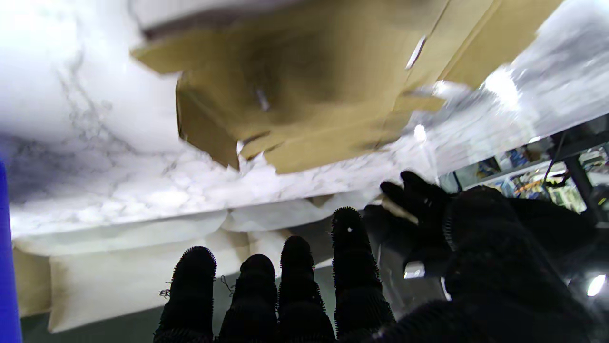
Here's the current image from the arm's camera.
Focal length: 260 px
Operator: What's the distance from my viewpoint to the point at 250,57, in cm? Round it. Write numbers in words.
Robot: Fourteen centimetres.
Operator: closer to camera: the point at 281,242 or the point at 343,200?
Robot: The point at 281,242.
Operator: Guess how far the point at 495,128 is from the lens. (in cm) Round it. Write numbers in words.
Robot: Forty-three centimetres.
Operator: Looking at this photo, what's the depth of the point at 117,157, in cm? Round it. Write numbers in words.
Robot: Twenty centimetres.
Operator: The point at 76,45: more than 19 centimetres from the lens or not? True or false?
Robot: False.
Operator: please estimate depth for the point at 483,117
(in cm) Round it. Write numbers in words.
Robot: Thirty-six centimetres.
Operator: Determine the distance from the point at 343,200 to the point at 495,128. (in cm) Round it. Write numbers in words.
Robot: Sixty-nine centimetres.
